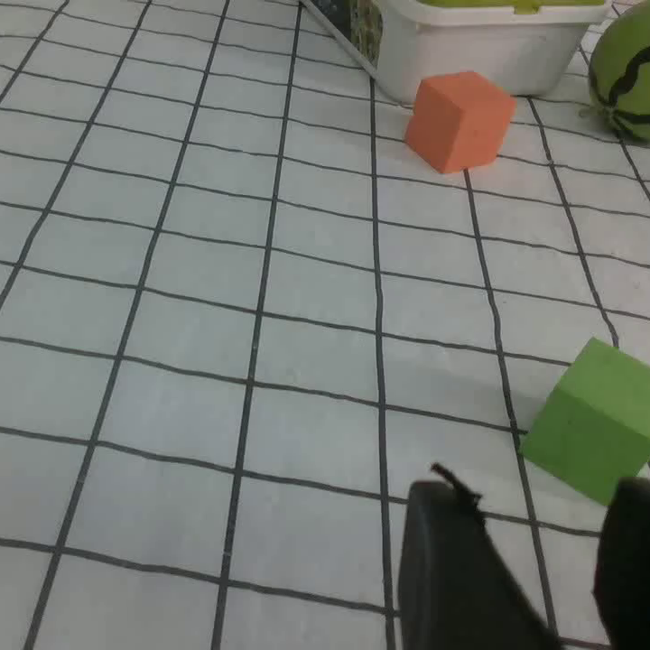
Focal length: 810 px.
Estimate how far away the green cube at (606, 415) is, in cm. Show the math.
Real size: about 4.8 cm
Edge pixels: (565, 483), (639, 361)
Size in pixels = sqrt((639 - 565)^2 + (483 - 361)^2) = 143 px
Distance = focal length * real size / size in pixels = 810 * 4.8 / 143 = 27.2 cm
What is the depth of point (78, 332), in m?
0.303
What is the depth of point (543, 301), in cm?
35.1
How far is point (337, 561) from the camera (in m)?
0.247
